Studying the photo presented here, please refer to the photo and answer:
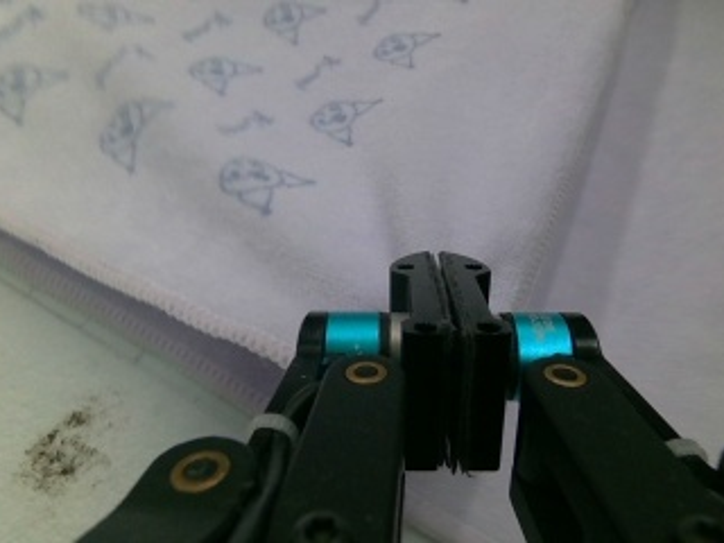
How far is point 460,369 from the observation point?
8.2cm

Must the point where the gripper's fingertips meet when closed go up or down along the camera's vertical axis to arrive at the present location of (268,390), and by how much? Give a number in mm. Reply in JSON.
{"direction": "down", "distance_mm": 27}

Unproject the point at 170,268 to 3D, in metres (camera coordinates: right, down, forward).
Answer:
(-0.063, -0.001, 0.166)

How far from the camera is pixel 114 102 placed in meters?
0.20

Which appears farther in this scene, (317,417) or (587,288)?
(587,288)

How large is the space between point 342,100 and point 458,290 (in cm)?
13.6

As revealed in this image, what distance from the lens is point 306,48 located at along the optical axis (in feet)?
0.73

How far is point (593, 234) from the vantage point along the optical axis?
17.7 centimetres

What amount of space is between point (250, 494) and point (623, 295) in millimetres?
151

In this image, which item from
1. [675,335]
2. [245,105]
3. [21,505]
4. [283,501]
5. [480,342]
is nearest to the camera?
[283,501]

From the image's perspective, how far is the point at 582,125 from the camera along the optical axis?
0.19 metres

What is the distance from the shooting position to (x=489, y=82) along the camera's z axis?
0.677 ft

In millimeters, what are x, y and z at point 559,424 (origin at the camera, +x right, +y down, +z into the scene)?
(25, 19, 61)

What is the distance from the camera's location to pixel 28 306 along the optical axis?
0.17 metres

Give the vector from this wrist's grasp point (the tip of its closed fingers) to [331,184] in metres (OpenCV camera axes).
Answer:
(-0.026, -0.039, 0.067)

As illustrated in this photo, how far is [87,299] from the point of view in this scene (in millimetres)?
166

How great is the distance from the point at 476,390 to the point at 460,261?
43mm

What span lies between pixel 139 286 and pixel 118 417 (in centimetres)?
4.0

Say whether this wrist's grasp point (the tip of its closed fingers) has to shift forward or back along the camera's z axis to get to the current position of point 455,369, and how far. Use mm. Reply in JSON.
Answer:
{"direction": "back", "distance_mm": 30}

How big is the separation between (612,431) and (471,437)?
0.03 metres

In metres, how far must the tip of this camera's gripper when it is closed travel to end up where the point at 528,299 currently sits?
0.06

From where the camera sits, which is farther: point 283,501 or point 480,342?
point 480,342

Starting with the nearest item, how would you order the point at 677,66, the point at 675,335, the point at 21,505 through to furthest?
the point at 21,505, the point at 675,335, the point at 677,66

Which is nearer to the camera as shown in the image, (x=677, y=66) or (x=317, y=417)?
(x=317, y=417)

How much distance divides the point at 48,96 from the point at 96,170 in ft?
0.16

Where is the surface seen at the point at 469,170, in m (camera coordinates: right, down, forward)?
(0.040, -0.038, 0.182)

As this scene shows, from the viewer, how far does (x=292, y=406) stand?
0.07 metres
